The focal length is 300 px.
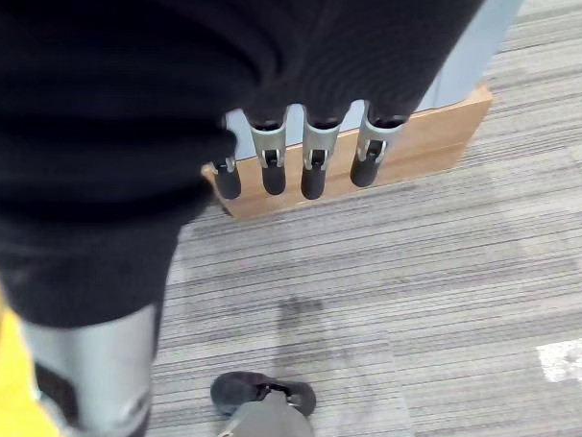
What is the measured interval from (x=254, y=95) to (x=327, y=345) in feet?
1.788

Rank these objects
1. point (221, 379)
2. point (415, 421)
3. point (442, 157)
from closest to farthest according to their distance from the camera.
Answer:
point (415, 421), point (221, 379), point (442, 157)

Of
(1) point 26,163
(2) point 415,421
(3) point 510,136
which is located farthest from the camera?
(3) point 510,136

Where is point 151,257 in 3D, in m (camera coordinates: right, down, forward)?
(-0.028, 0.008, 0.059)

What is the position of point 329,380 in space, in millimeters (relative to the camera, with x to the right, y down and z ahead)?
(67, 282, 523)

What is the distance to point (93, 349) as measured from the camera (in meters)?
0.059

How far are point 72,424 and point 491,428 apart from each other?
60.0 cm

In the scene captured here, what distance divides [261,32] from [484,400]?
0.615 meters

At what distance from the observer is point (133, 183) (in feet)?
0.162

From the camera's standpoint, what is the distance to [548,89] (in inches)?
28.10

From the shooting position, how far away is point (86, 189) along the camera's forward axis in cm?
4.6

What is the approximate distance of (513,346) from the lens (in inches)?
20.04

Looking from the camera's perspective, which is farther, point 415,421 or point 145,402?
point 415,421

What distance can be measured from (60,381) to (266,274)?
0.557m

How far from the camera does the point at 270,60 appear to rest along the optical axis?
2.59 inches

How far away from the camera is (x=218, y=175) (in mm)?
166

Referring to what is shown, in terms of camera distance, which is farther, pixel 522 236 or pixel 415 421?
pixel 522 236

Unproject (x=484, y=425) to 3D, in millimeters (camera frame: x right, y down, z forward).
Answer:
(295, 317, 470)

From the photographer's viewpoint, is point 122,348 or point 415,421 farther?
point 415,421

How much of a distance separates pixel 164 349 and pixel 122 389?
0.586 meters

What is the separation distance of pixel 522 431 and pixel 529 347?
0.126 meters

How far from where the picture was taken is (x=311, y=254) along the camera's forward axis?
0.621 metres

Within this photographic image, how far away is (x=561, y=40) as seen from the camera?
76.8 cm
